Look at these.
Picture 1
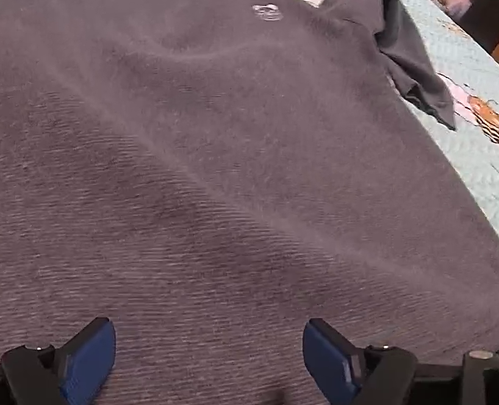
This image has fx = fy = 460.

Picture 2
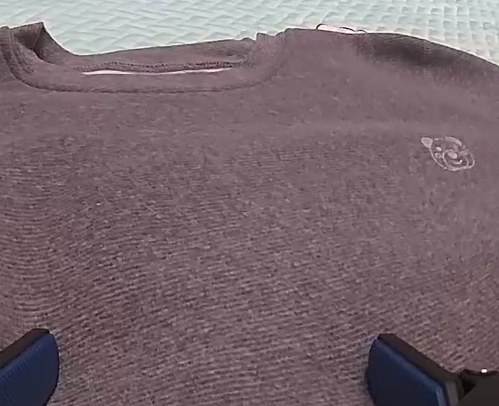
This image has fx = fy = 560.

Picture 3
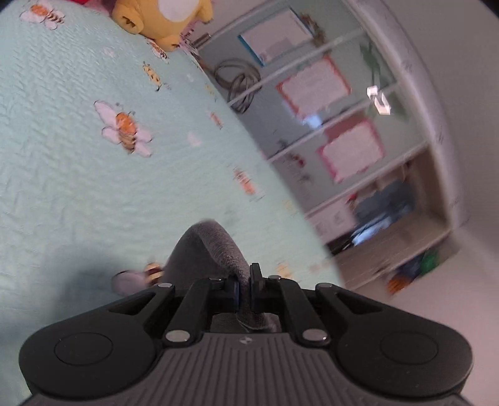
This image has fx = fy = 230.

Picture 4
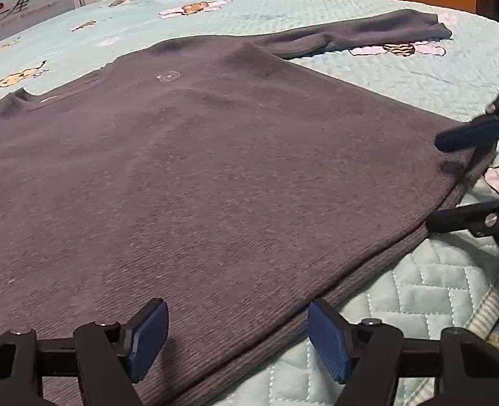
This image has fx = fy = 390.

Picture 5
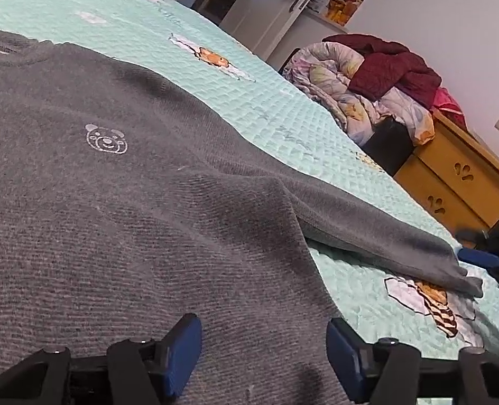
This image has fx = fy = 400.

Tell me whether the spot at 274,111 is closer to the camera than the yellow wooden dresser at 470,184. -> yes
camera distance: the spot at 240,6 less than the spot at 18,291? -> no
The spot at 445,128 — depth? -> 125.0 centimeters
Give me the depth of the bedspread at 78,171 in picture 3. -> 23.7 centimeters
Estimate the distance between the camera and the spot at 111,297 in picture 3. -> 20.7 centimeters
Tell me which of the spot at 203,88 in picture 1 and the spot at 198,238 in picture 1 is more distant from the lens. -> the spot at 203,88 in picture 1
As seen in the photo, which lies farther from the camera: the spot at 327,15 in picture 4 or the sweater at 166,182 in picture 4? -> the spot at 327,15 in picture 4
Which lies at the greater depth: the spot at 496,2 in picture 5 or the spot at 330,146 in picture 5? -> the spot at 496,2 in picture 5
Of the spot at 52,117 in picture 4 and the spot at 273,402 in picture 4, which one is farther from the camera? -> the spot at 52,117 in picture 4
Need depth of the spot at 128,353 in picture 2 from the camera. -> 13.5 centimeters
